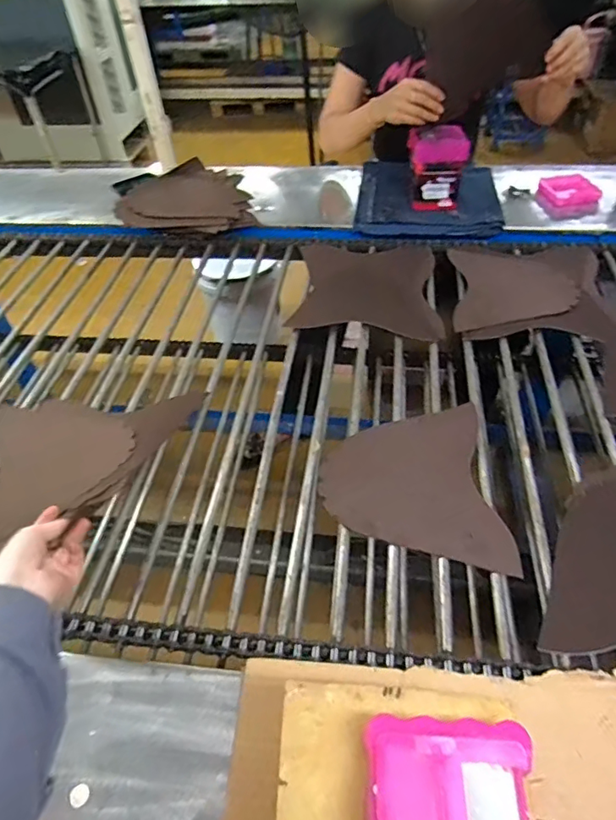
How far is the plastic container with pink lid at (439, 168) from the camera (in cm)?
107.9
